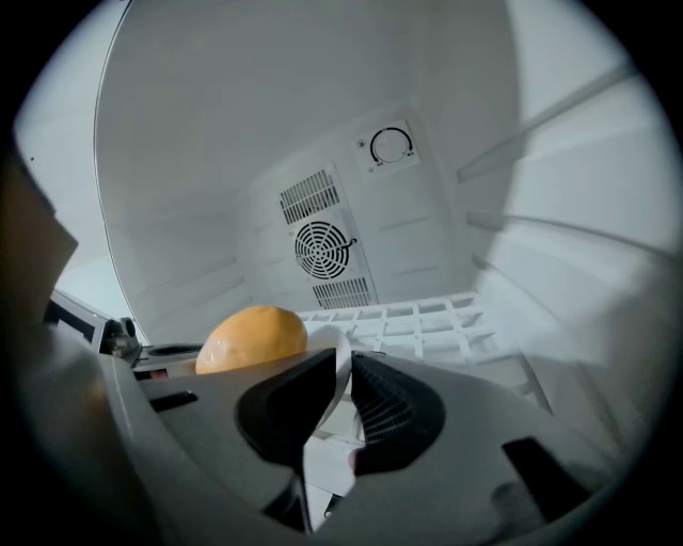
i need the depth for pixel (271, 322)
(Unit: centimeters) Just the number.

11.2

How far away from the viewer does pixel (421, 175) sit (centimeters)? Just the number.

14.7

Pixel (421, 175) to pixel (271, 322), how far (centimeters)? Just the number.

19.8

